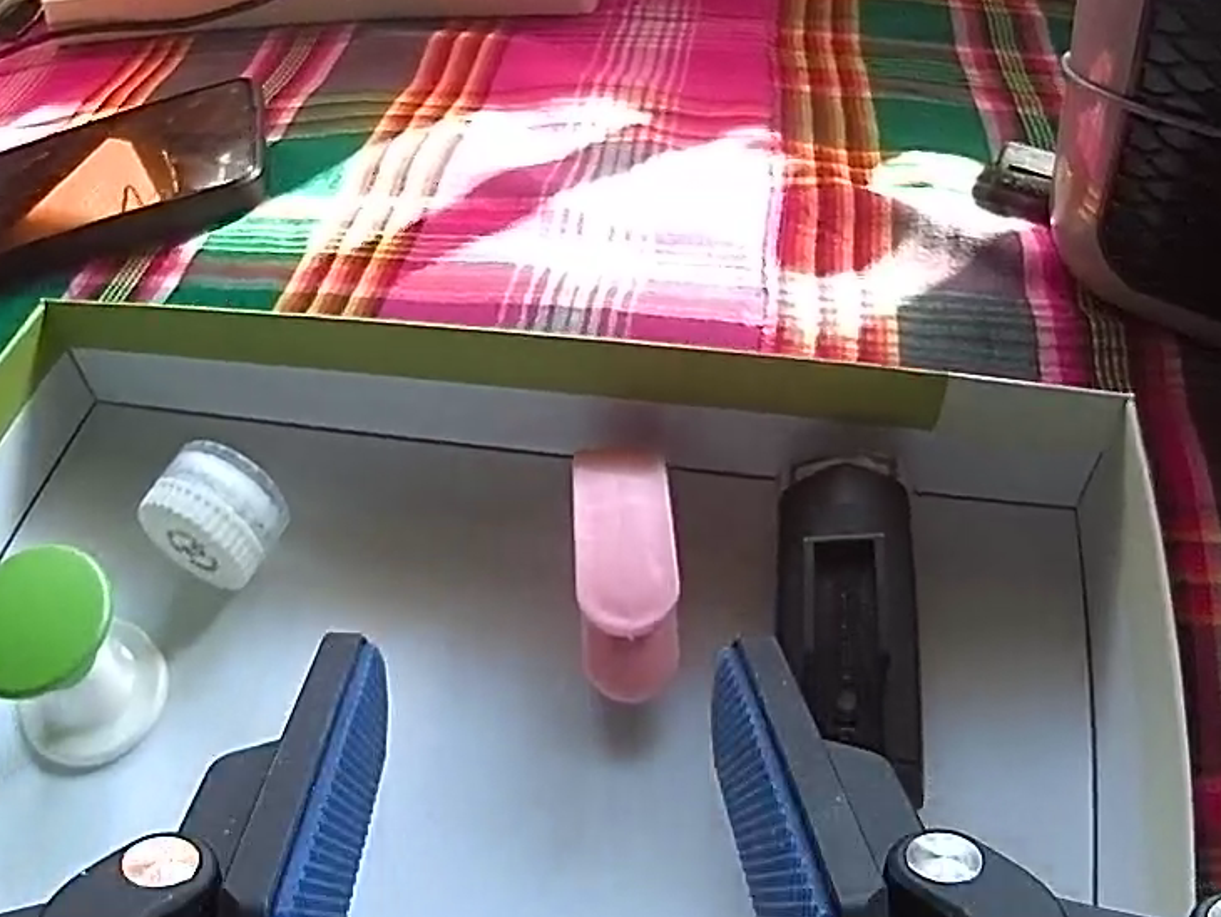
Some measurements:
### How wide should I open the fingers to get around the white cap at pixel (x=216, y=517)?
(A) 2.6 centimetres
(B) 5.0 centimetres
(A)

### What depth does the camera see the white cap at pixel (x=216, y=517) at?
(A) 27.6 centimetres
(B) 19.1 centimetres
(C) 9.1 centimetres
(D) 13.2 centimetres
(B)

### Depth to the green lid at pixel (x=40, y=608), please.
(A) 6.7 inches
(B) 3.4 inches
(A)

